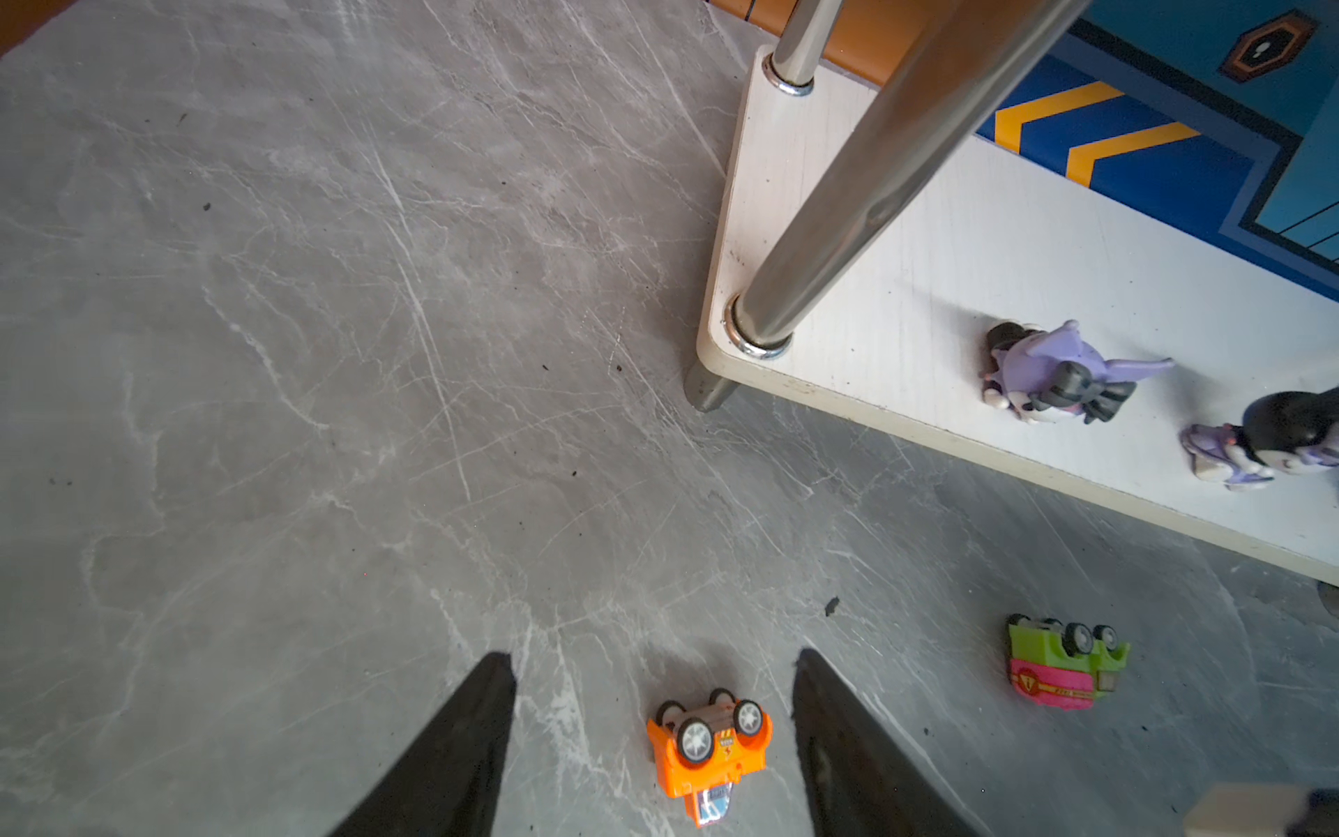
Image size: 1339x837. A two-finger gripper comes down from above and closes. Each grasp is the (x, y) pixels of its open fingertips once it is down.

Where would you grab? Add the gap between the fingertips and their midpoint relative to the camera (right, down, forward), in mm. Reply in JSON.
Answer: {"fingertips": [[1036, 598], [1065, 732]], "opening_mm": 57, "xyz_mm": [203, 121, 239]}

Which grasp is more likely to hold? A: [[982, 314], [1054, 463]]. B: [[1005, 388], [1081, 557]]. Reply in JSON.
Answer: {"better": "A", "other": "finger_hits_object"}

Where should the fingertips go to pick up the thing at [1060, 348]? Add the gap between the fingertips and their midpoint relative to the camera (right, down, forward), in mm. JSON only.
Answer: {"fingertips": [[987, 314], [1103, 464]], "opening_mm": 71, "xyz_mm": [165, -9, 198]}

